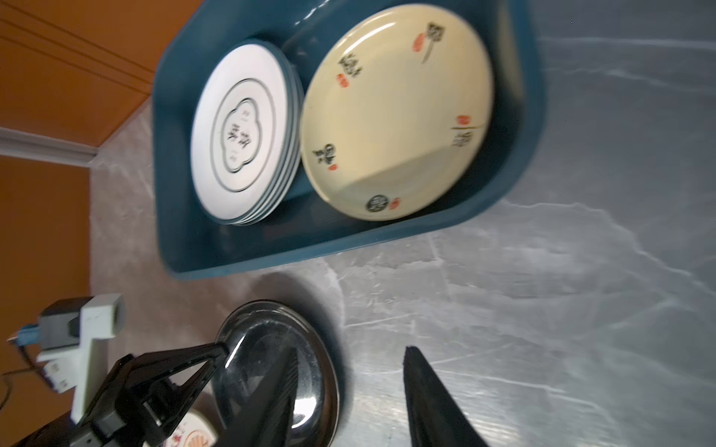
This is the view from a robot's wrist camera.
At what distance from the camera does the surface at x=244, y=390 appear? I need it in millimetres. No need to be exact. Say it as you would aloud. Two hundred eighty-three millimetres
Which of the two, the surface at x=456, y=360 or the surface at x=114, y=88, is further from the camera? The surface at x=114, y=88
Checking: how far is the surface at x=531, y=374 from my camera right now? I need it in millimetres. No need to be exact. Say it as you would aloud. One hundred fifty-nine millimetres
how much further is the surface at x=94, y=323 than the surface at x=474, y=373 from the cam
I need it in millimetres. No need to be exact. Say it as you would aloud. Thirty-five millimetres
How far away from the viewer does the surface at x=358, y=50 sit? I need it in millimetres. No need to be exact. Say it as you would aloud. Two hundred nine millimetres
